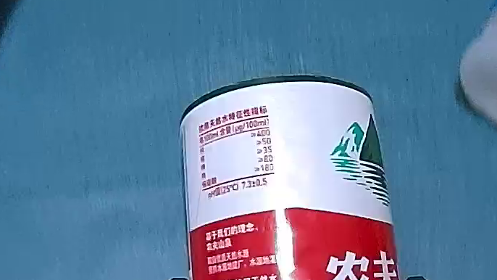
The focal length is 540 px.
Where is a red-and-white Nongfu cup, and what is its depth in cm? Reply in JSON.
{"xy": [292, 267], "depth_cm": 12.2}
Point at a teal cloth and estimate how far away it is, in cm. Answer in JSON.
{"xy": [237, 13], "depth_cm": 26.3}
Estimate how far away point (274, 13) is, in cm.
26.4
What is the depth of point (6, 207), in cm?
21.7
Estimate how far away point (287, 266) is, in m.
0.122
